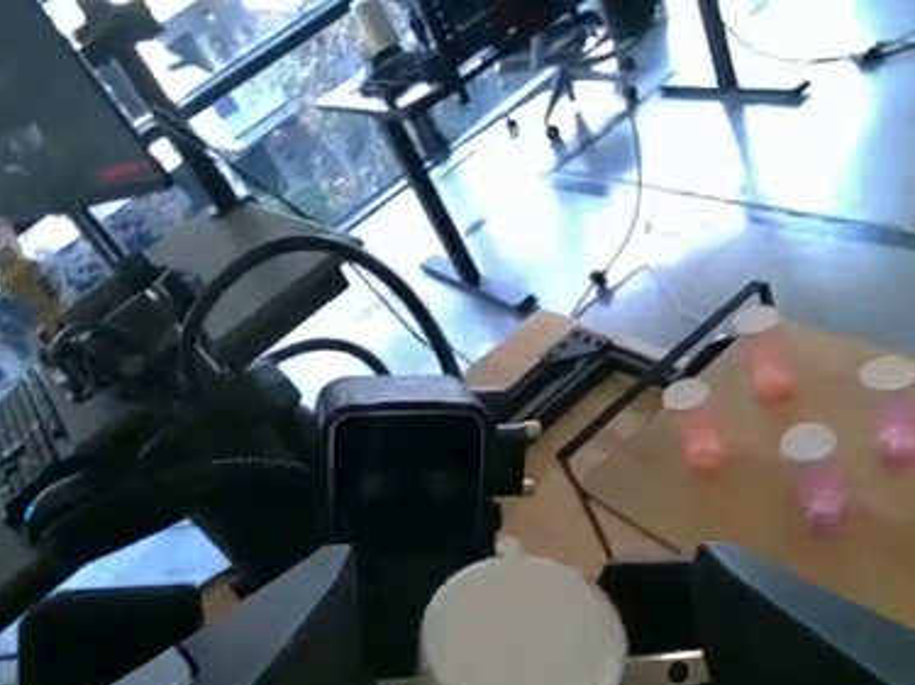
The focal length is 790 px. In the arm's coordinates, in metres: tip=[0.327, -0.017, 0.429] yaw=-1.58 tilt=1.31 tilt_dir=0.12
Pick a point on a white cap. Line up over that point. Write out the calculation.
White cap: pixel (520, 639)
Where the gripper would land: (538, 573)
Gap right in the picture ≈ -0.002 m
Gap up in the picture ≈ -0.013 m
Picture right, in the arm's axes = (cos(yaw), sin(yaw)) = (cos(-1.58), sin(-1.58)) = (-0.009, -1.000)
Picture up, in the arm's axes = (-sin(yaw), cos(yaw)) = (1.000, -0.009)
Move = gap right * picture right + gap up * picture up = -0.002 * (-0.009, -1.000) + (-0.013) * (1.000, -0.009) = (-0.013, 0.002) m
Goal = tip + move = (0.327, -0.017) + (-0.013, 0.002) = (0.314, -0.015) m
Length of the move = sqrt((-0.013)^2 + 0.002^2) = 0.013 m
Lined up already (within 0.02 m)? 0.013 < 0.02, so yes
